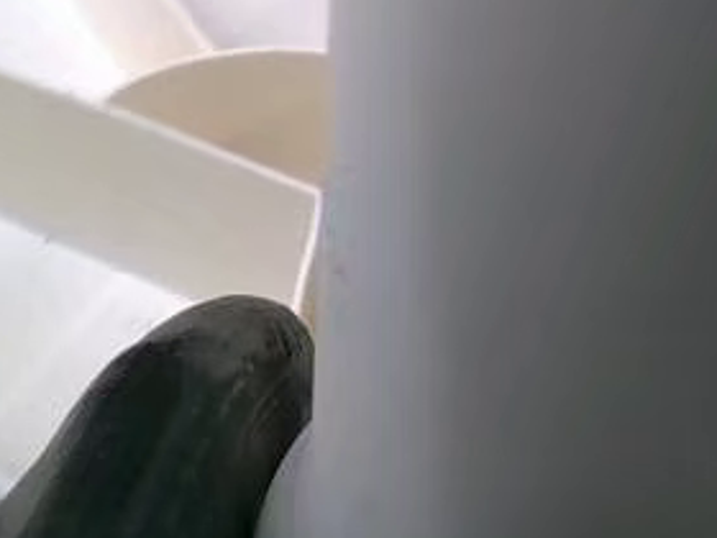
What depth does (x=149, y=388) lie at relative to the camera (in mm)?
68

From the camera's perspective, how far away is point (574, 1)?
0.043m

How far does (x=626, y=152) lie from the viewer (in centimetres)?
4.5

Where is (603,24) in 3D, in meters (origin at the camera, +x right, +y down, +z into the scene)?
(0.010, -0.010, 0.043)

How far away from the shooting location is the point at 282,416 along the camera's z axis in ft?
0.240

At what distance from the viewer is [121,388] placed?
0.069 m

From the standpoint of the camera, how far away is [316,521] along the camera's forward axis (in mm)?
63

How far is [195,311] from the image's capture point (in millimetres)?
79

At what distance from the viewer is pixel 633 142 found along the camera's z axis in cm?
4.4

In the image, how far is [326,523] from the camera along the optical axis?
0.062 m
